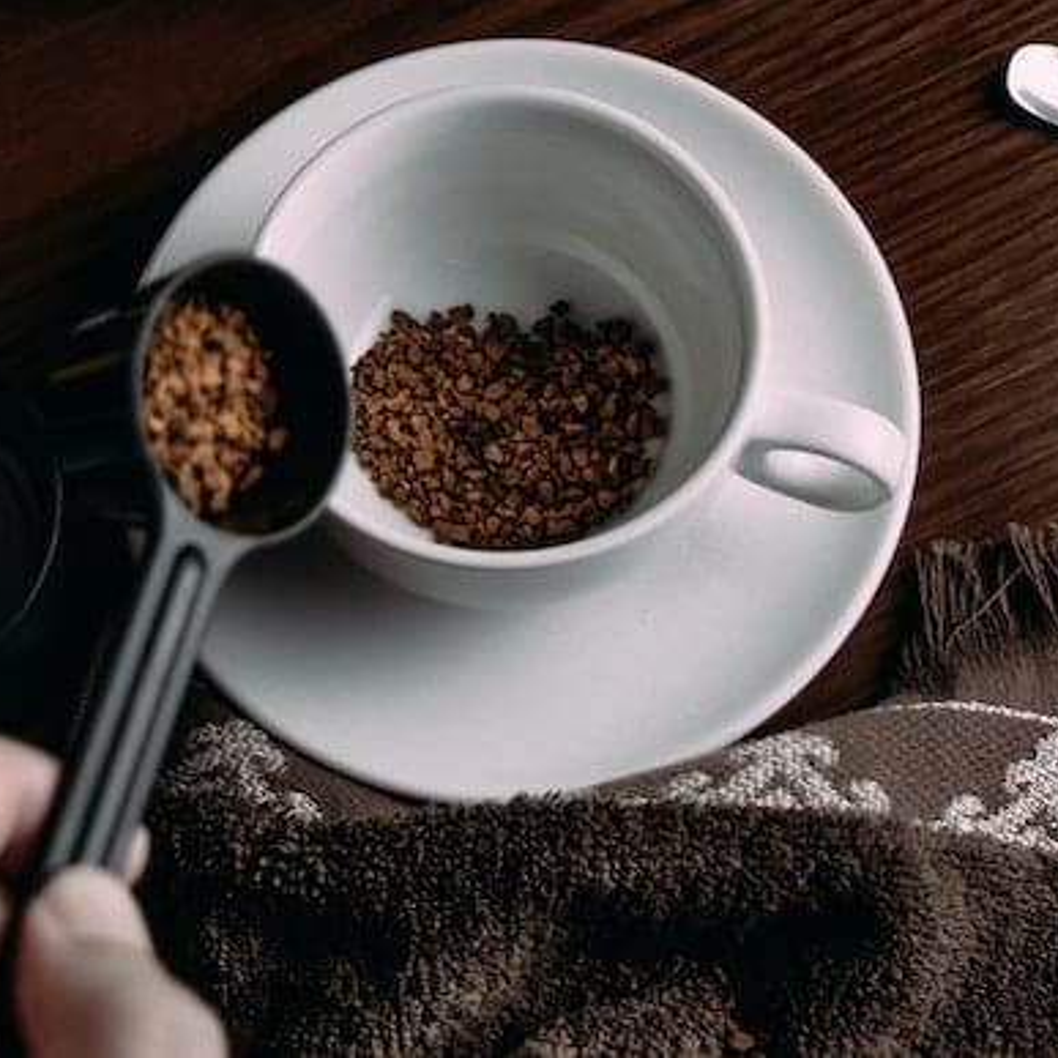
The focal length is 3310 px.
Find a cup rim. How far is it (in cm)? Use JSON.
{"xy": [734, 252], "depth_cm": 61.1}
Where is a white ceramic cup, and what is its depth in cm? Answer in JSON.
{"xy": [594, 255], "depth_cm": 66.0}
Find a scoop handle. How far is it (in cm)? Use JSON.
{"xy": [135, 701], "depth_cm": 53.9}
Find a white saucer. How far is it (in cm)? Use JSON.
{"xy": [621, 630], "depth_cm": 62.7}
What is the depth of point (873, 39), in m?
0.67
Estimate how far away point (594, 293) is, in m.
0.67
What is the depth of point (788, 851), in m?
0.62
